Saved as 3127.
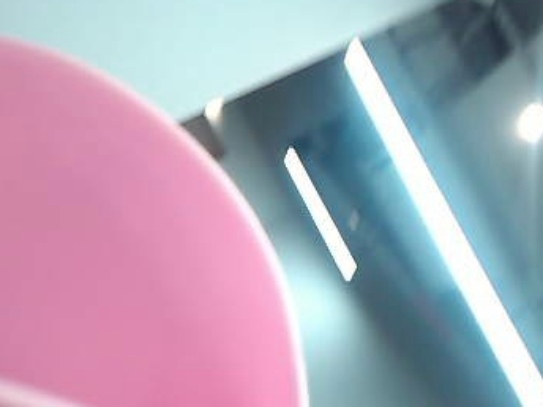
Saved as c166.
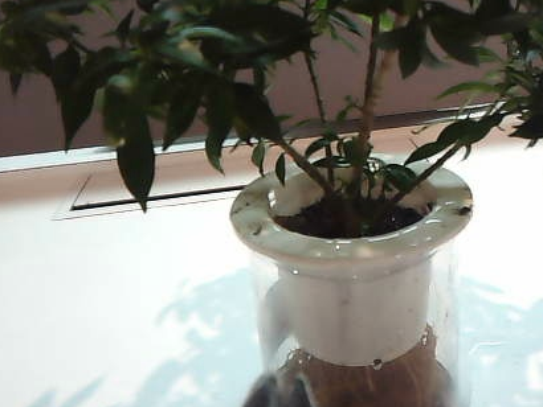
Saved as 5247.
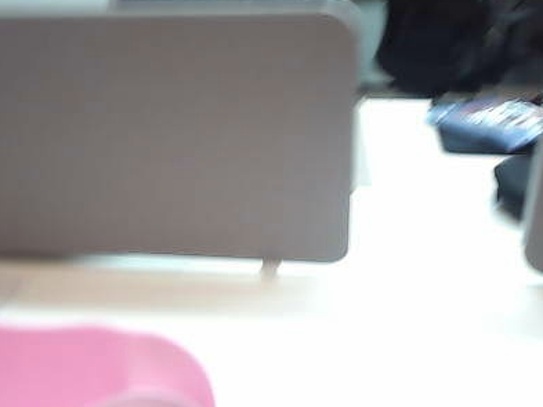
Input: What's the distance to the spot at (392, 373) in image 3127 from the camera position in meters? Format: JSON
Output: {"answer_m": 4.32}
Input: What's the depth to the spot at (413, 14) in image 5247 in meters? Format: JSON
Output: {"answer_m": 2.80}
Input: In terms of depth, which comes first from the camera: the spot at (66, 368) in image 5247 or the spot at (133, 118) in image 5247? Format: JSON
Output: {"answer": "spot at (66, 368) in image 5247"}
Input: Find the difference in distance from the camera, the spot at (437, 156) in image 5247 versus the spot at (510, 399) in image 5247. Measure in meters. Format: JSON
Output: {"answer_m": 0.53}
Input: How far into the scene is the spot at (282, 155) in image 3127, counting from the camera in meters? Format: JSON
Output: {"answer_m": 4.75}
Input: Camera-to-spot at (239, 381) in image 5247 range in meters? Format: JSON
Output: {"answer_m": 0.64}
